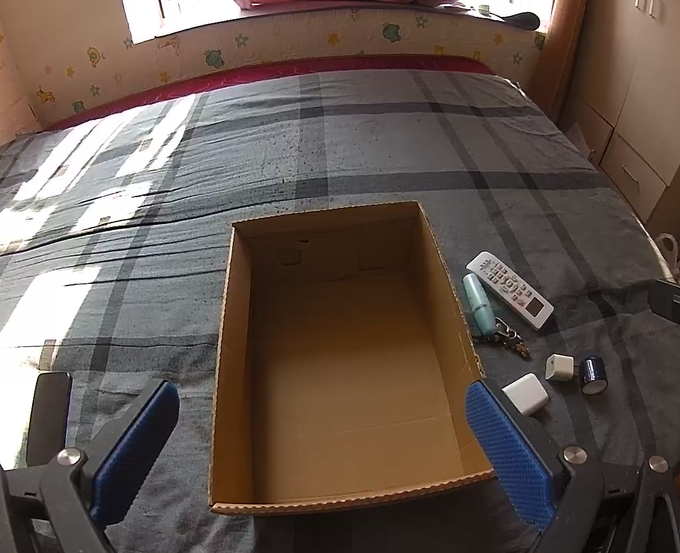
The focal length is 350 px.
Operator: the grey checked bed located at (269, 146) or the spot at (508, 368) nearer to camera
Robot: spot at (508, 368)
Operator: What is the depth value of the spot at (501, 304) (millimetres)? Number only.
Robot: 436
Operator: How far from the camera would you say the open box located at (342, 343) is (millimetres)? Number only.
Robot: 406
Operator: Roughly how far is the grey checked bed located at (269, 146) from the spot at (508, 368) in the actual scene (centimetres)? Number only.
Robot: 60.7
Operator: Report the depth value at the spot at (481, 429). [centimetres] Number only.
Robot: 10.6
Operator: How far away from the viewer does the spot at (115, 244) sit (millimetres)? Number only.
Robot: 536
